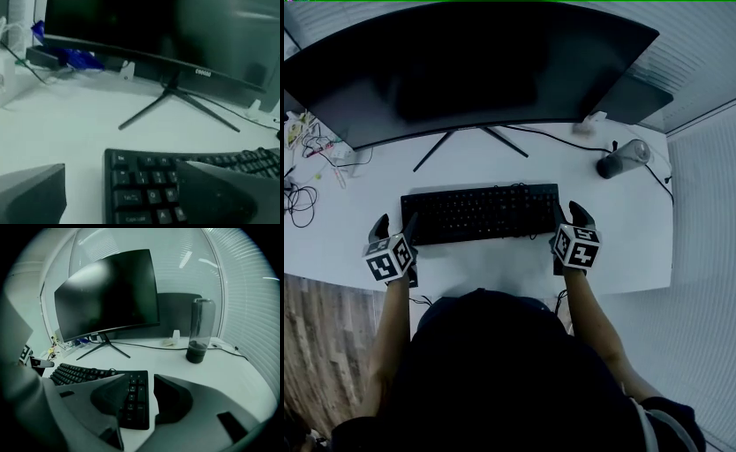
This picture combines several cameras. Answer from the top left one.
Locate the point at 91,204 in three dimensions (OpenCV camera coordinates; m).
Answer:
(-0.049, 0.100, 0.138)

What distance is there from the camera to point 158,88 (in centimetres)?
42.4

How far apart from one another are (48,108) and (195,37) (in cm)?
29.3

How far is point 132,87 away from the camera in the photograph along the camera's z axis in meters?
0.381

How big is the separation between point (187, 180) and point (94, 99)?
0.822 feet

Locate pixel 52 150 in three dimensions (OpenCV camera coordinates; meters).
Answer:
(-0.113, 0.054, 0.169)

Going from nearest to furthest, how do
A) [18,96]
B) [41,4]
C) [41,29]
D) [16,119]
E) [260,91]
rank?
[16,119] < [18,96] < [41,29] < [41,4] < [260,91]

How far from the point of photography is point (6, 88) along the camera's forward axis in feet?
0.573

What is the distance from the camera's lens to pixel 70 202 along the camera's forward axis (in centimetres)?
13.1

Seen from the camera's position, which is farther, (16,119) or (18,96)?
(18,96)

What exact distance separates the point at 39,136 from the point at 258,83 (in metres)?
0.538

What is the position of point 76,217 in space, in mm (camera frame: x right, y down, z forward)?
(-60, 108, 122)

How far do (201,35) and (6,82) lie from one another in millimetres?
345

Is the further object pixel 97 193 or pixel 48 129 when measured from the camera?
pixel 48 129

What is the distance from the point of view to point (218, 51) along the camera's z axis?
268 mm

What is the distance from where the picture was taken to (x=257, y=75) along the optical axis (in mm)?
344

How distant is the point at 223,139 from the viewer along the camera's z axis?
310 millimetres

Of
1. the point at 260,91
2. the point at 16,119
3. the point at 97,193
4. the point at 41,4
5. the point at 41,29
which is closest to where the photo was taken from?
the point at 97,193

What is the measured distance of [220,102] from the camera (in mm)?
494

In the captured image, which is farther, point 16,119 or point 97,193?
point 16,119

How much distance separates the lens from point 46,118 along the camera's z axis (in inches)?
8.10

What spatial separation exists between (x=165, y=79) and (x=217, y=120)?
18.4cm

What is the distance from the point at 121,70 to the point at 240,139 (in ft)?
1.208
